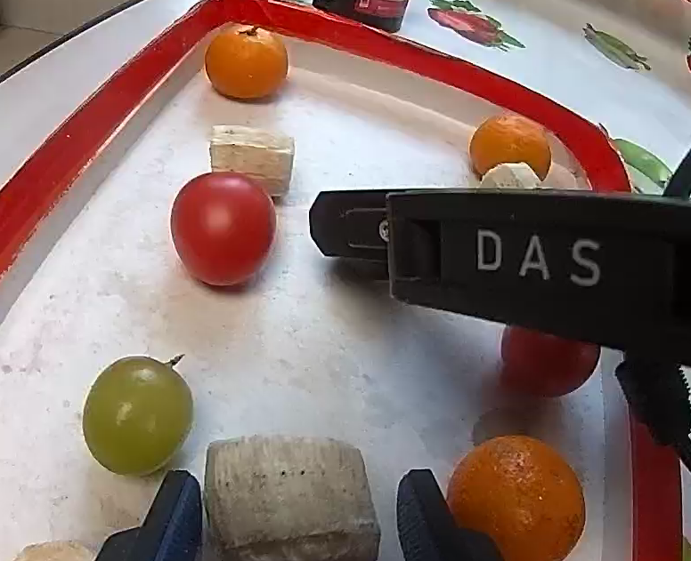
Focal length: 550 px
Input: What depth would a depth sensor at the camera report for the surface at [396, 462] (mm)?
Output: 141
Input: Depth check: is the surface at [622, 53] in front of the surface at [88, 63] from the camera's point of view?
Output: No.
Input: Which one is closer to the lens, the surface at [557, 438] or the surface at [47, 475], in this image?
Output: surface at [47, 475]
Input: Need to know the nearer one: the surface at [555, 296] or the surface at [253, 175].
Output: surface at [555, 296]
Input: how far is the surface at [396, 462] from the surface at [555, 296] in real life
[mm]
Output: 88
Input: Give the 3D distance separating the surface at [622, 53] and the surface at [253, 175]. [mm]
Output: 461
